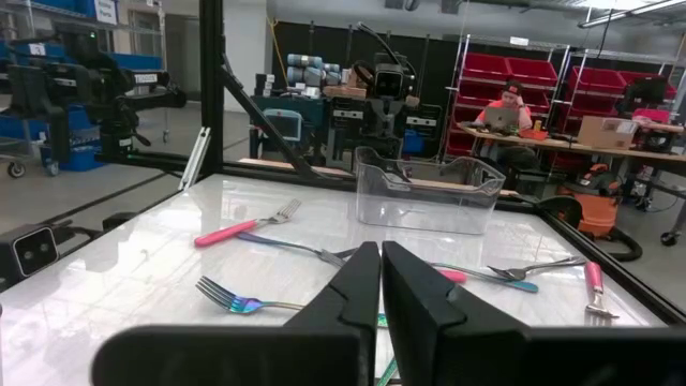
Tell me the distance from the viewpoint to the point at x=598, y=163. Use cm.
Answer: 301.1
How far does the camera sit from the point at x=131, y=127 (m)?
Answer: 0.797
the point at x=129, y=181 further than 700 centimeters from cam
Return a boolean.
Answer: false
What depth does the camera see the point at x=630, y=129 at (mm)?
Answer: 2823
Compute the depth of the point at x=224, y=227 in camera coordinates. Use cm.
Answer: 53.1
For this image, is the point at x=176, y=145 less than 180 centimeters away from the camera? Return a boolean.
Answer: false
